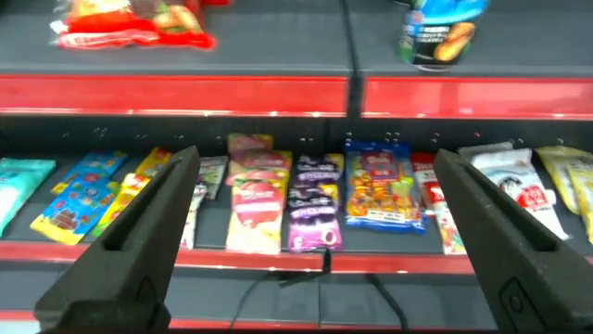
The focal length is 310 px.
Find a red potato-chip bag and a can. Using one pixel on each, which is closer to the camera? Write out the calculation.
Red potato-chip bag: at (102, 23), depth ≈ 34.2 cm
Can: at (439, 19), depth ≈ 28.1 cm
Compare the depths: 28.1 < 34.2
Answer: can
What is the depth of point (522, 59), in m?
0.306
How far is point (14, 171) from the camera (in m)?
0.746
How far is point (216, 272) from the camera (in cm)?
99.4
